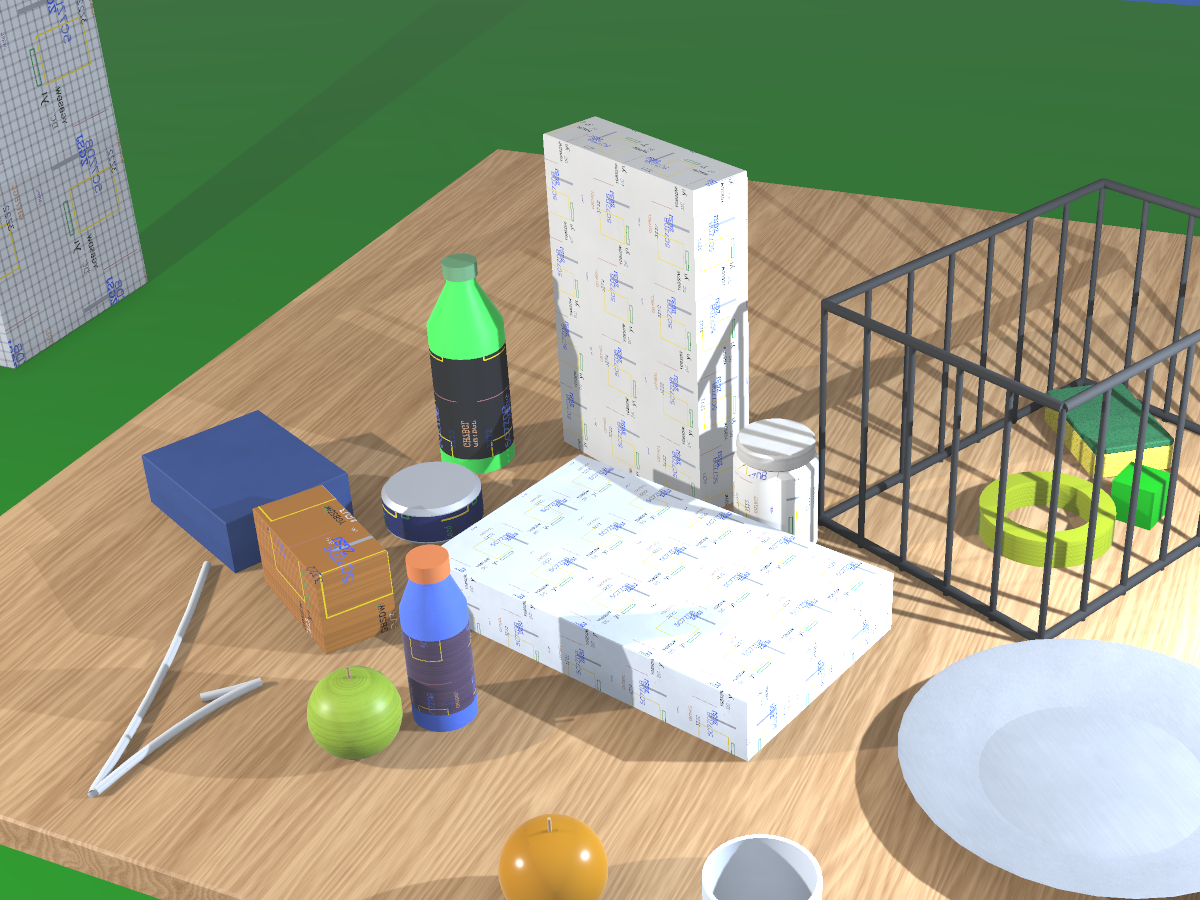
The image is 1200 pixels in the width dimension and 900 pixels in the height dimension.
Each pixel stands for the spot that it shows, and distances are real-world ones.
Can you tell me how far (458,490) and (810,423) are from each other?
13.67 inches

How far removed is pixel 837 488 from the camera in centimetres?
151.0

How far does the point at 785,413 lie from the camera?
1628 millimetres

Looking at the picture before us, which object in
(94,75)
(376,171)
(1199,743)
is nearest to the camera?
(1199,743)

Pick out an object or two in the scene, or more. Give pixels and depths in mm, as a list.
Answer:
- box [669,601]: 1289 mm

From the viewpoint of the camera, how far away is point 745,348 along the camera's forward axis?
4.707ft

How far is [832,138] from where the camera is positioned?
4429 mm

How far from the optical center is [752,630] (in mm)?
1253

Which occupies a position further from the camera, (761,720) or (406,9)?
(406,9)

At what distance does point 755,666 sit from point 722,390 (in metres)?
0.30

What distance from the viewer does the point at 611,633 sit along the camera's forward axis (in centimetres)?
125.8

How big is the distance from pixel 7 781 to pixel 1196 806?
81.3 centimetres

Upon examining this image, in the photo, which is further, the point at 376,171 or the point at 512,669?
the point at 376,171

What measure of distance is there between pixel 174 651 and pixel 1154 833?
28.56 inches

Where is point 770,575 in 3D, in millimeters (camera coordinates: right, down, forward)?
(128, 94, 1311)

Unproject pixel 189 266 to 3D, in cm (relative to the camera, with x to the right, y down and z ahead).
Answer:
(-92.6, -41.4, 393.9)

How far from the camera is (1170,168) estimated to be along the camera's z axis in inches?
163.36

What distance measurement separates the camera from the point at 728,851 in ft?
3.39
